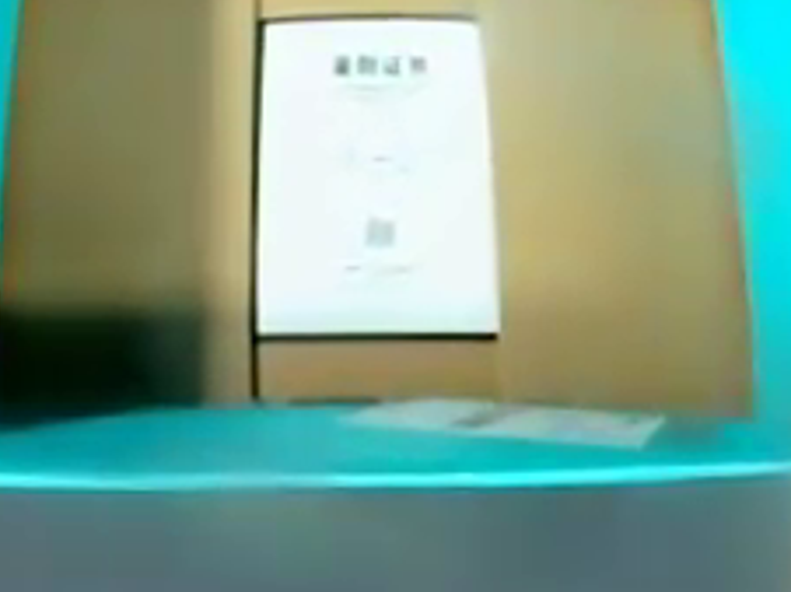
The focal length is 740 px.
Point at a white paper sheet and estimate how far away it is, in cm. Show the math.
Location: (372, 183)
Opposite edges: (257, 178), (491, 178)
Apparent size = 491 − 257 = 234 px
True size ≈ 11.4 cm
Depth = focal length × true size ÷ apparent size = 740 × 11.4 ÷ 234 = 36.1 cm
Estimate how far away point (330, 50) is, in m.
0.346
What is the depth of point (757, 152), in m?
0.324
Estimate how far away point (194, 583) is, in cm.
35.0
